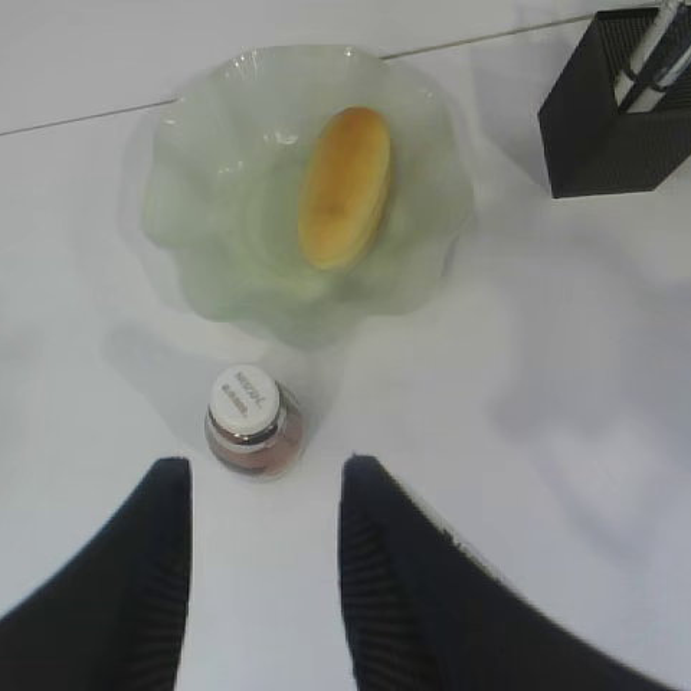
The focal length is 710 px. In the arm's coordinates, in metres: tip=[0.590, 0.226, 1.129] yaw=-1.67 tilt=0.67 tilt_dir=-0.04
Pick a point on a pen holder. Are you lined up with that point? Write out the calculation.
Pen holder: at (602, 150)
Where the gripper would land if it went straight down: (281, 535)
Gap right in the image ≈ 0.202 m
Gap up in the image ≈ 0.234 m
Image right, in the arm's axes = (cos(yaw), sin(yaw)) = (cos(-1.67), sin(-1.67)) = (-0.099, -0.995)
Image up, in the arm's axes = (-sin(yaw), cos(yaw)) = (0.995, -0.099)
Move = gap right × image right + gap up × image up = 0.202 × (-0.099, -0.995) + 0.234 × (0.995, -0.099) = (0.213, -0.224) m
New position = tip + move = (0.590, 0.226) + (0.213, -0.224) = (0.803, 0.002) m
Distance to move = √(0.213² + (-0.224)²) = 0.309 m
Lined up (within 0.02 m)? 0.309 ≥ 0.02, so no
